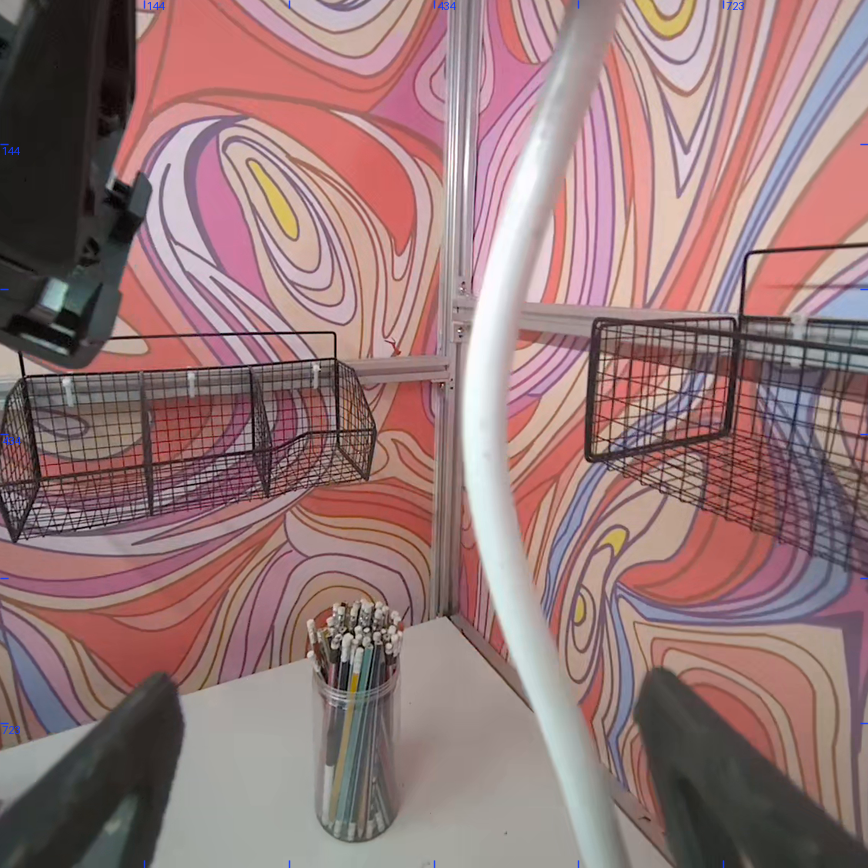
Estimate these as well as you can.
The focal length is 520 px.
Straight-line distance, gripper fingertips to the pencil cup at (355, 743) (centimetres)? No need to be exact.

44

